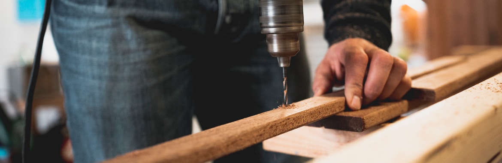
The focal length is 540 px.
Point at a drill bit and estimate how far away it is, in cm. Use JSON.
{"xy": [285, 85], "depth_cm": 60.8}
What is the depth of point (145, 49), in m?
0.757
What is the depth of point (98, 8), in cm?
73.4
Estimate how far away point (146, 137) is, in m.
0.777
